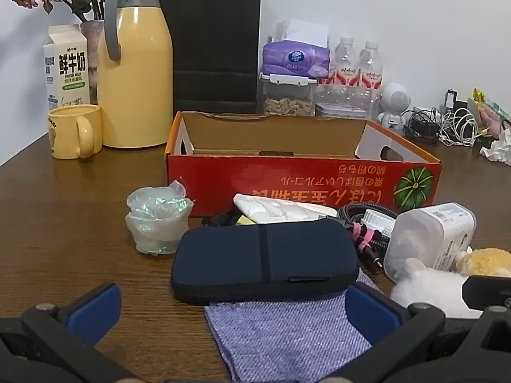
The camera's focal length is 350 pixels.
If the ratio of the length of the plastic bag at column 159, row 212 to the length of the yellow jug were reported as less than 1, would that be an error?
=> no
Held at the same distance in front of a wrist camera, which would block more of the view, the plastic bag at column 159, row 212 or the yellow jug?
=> the yellow jug
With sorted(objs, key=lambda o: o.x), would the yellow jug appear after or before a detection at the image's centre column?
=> before
